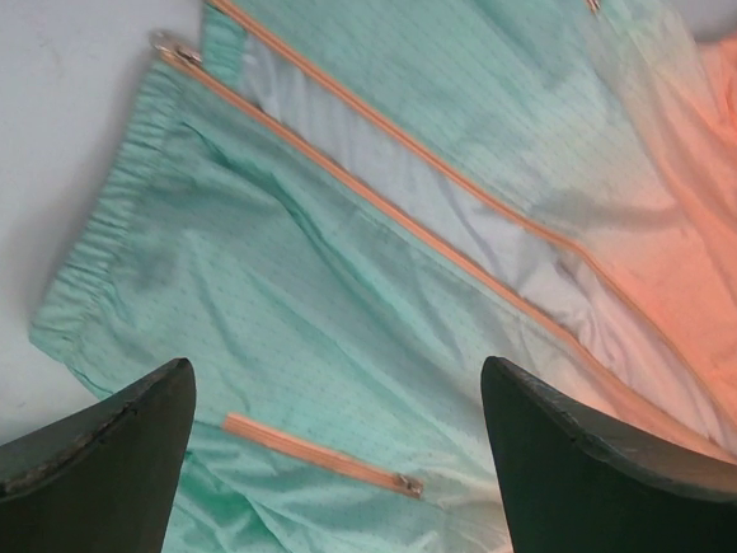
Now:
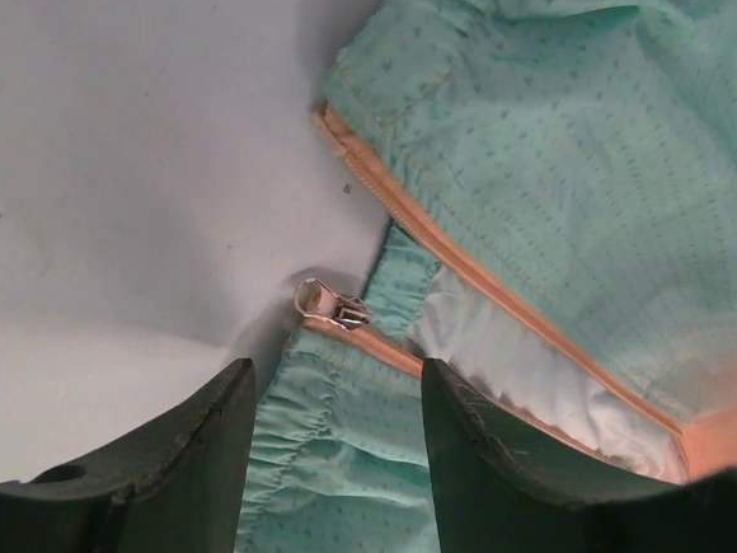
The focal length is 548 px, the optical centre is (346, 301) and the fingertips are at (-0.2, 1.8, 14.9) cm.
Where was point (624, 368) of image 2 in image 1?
[488, 179]
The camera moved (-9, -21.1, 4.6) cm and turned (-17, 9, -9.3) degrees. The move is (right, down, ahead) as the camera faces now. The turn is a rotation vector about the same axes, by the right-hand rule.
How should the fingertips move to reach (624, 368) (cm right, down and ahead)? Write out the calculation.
Same point in image 1: (488, 179)
Lens distortion: small
Corrected for the turn = (488, 179) rotated by (17, -9, 9.3) degrees = (442, 19)
Disparity in y = 19 - 368 = -349 px
Pixels from centre = 19 - 301 = -282 px
Depth = (focal length * move down - pixels from centre * move ahead) / disparity = (548 * (-21.1) - (-282) * 4.6) / (-349) = (-11562.8 - (-1297.2)) / (-349) = -10265.6 / (-349) = 29.4 cm
Right of the camera = (x - centre x) * depth / focal length = (624 - 346) * 29.4 / 548 = 14.9 cm
Down from the camera = (y - centre y) * depth / focal length = (368 - 301) * 29.4 / 548 = 3.6 cm
From the fingertips = (right, down, depth) - fingertips = (14.9, 3.6, 29.4) - (-0.2, 1.8, 14.9) = (15.1, 1.8, 14.5) cm
Would closing now pinch that exact spot? no
